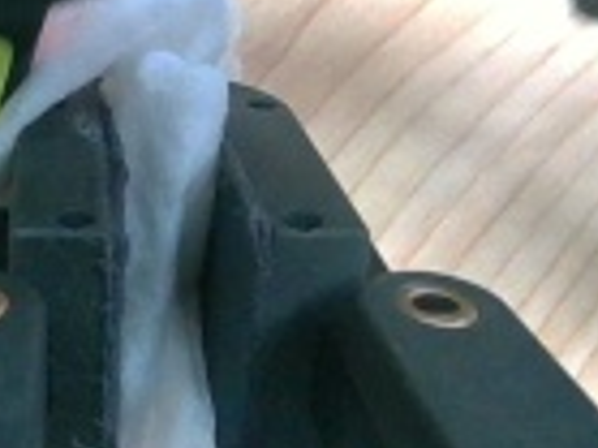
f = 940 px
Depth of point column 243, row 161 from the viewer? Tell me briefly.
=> 9.7 centimetres, roughly.
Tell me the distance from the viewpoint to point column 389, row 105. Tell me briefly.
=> Estimated at 19.0 centimetres.
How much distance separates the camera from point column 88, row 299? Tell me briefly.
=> Point column 88, row 299 sits about 8.2 centimetres away.
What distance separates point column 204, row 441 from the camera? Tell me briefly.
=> 9.9 centimetres from the camera.
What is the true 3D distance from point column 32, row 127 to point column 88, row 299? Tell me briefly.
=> It's about 2.2 centimetres.
